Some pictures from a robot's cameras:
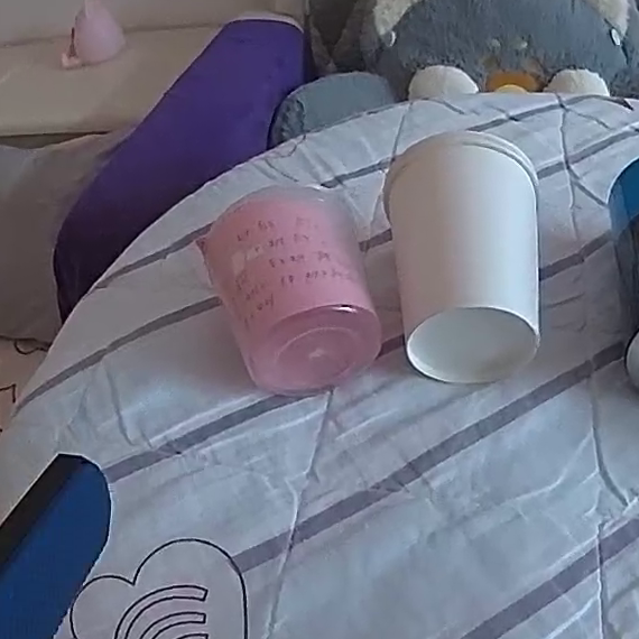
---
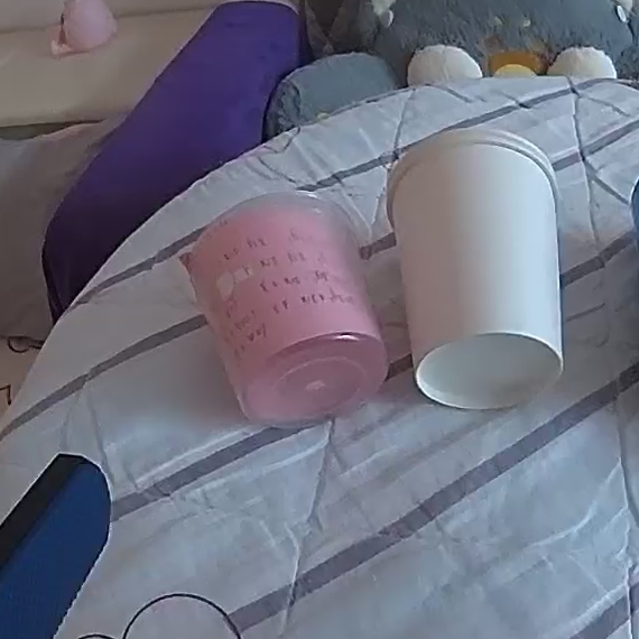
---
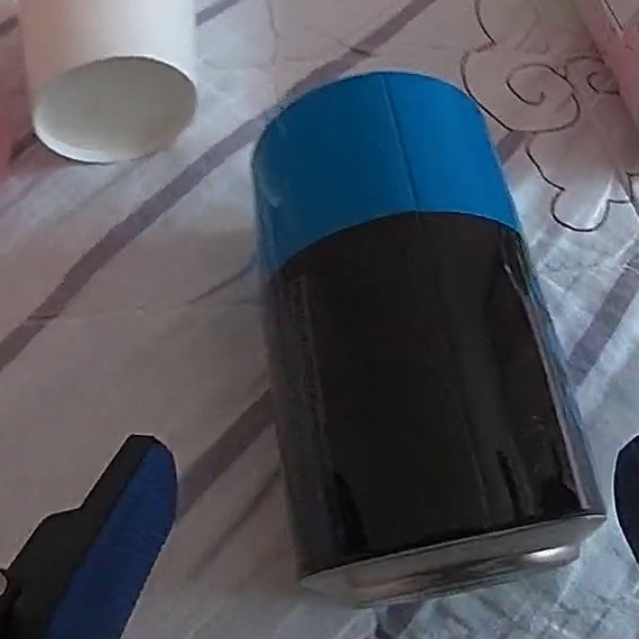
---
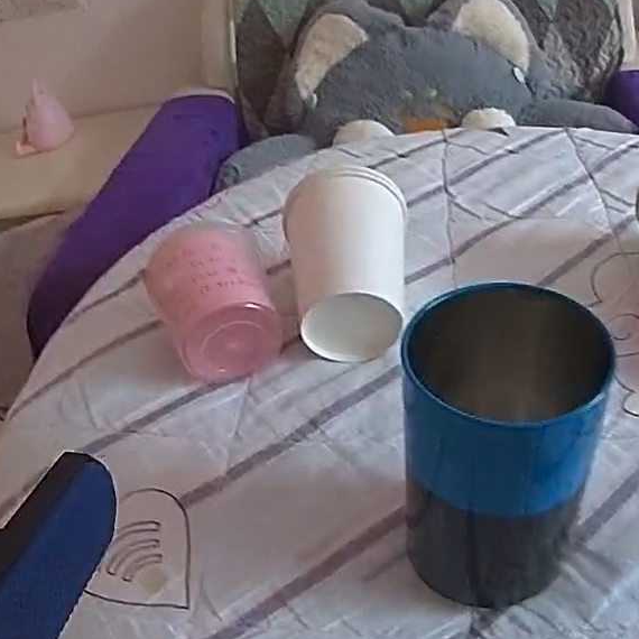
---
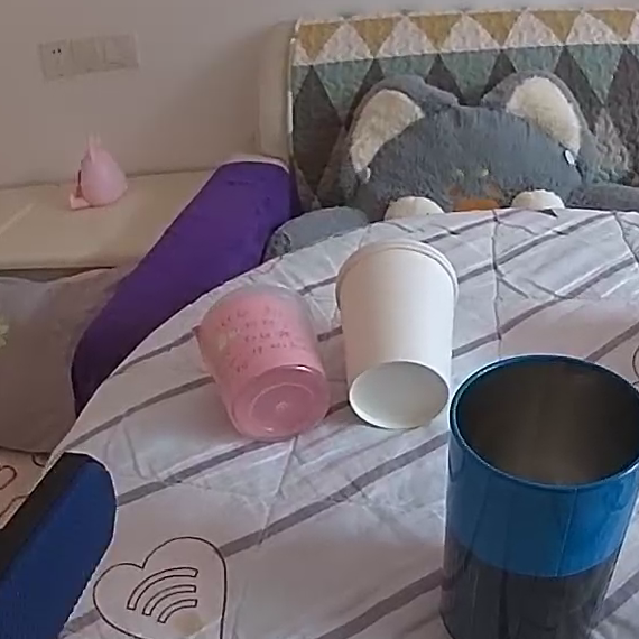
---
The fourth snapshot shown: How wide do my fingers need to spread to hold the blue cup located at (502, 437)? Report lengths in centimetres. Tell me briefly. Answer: Approximately 5.8cm.
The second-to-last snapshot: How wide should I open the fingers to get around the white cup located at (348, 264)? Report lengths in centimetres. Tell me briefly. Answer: Somewhere near 6.0cm.
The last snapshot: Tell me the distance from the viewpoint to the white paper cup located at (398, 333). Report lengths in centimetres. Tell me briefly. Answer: 35.5cm.
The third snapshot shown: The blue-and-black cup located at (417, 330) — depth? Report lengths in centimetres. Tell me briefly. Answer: About 12.8cm from the camera.
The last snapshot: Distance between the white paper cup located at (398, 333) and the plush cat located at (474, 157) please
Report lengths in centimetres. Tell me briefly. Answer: Estimated: 70.3cm.
